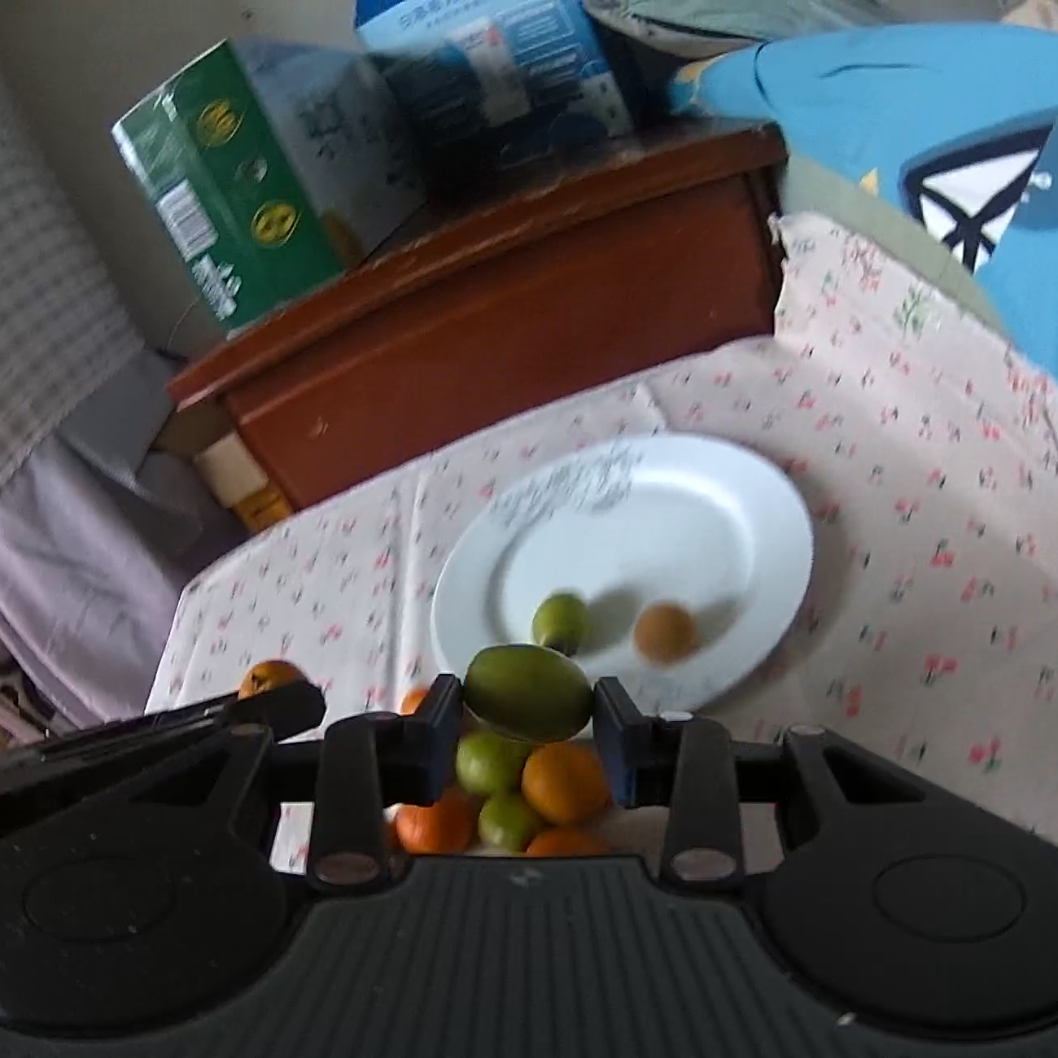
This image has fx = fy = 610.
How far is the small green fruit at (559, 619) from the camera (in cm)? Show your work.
True size ≈ 2.7 cm
Opposite edges: (536, 611), (590, 631)
Apparent size = √((590 − 536)² + (631 − 611)²) = 58 px
Depth = focal length × true size ÷ apparent size = 610 × 2.7 ÷ 58 = 28.4 cm
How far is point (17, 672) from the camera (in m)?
0.637
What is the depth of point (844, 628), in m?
0.241
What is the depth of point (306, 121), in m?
0.335
